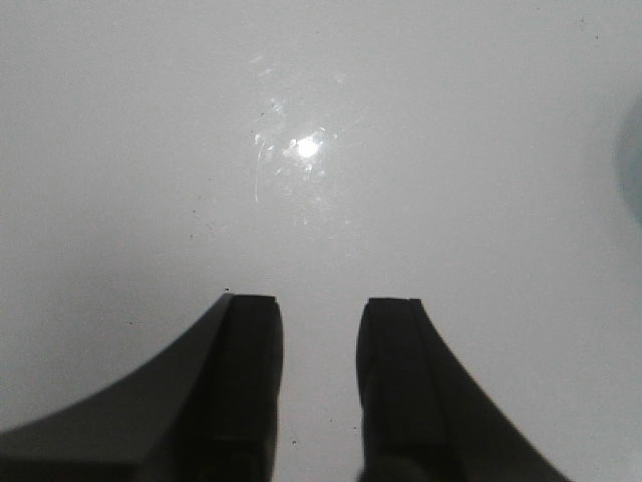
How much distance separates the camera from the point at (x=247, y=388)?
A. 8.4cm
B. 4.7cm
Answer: A.
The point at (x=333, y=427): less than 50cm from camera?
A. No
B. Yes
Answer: B.
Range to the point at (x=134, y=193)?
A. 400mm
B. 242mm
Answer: A.
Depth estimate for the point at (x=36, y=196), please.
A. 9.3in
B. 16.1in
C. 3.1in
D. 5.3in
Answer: B.
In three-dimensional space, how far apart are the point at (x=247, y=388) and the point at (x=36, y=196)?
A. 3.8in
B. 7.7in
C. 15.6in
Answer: C.
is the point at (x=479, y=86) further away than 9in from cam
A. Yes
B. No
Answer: A.
